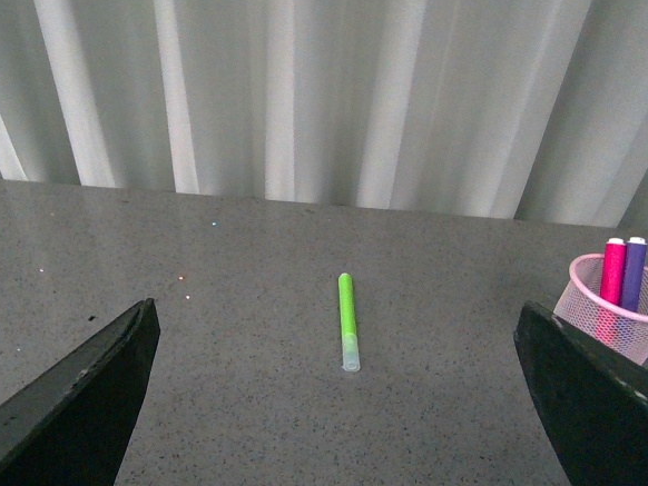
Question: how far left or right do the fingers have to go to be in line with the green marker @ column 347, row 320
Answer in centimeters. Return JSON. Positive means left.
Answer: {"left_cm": -4.9}

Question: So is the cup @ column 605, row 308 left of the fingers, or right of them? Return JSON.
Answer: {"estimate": "right"}

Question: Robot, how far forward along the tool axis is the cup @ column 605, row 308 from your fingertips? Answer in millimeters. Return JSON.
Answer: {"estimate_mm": 213}

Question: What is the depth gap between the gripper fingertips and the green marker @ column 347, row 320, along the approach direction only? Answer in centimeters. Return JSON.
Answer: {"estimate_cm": 27.1}

